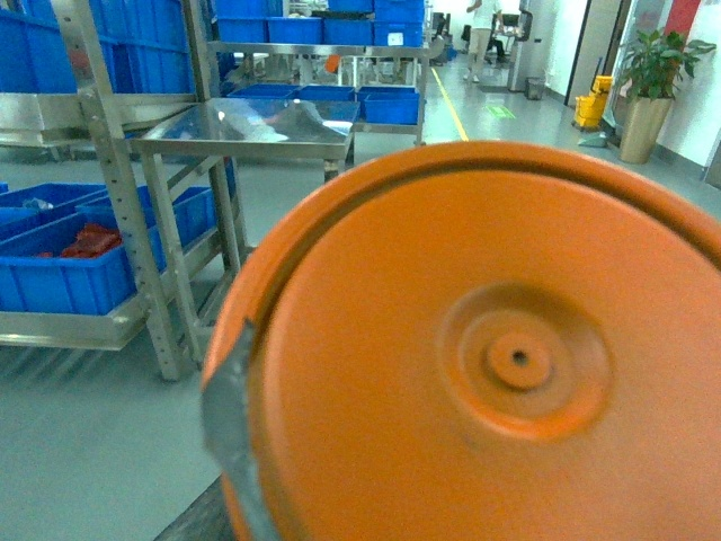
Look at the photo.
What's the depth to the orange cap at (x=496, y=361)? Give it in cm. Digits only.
8.9
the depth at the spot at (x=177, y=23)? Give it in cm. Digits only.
152.1
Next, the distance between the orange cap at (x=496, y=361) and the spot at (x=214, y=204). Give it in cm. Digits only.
191.6
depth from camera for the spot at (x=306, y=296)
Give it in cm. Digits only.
9.3
